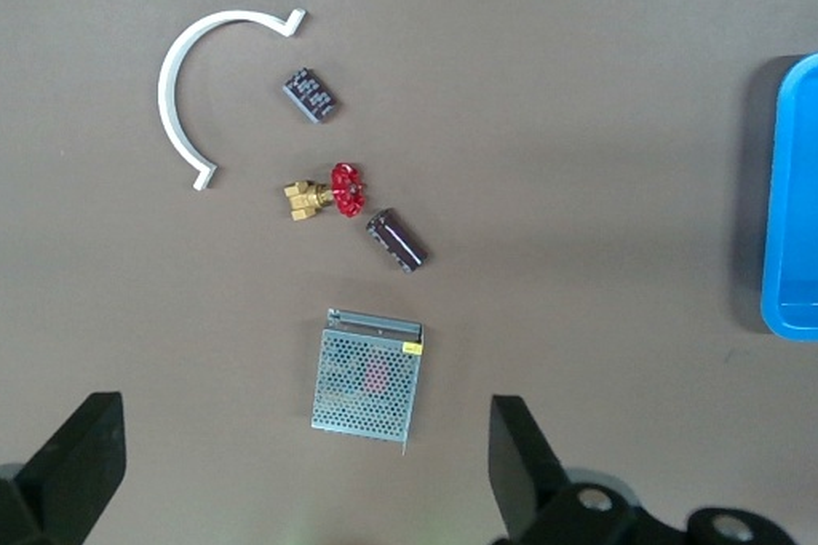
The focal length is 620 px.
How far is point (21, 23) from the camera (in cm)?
61.7
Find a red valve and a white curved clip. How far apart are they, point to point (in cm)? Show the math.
Red valve: pixel (349, 192), depth ≈ 57.5 cm
White curved clip: pixel (168, 75), depth ≈ 59.3 cm
Gap across the image ≈ 20.6 cm
Depth gap = 59.3 − 57.5 = 1.8 cm
Total distance = √(gap across the image² + depth gap²) = √(20.6² + 1.8²) = 20.7 cm
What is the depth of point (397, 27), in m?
0.582
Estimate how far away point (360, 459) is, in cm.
67.4
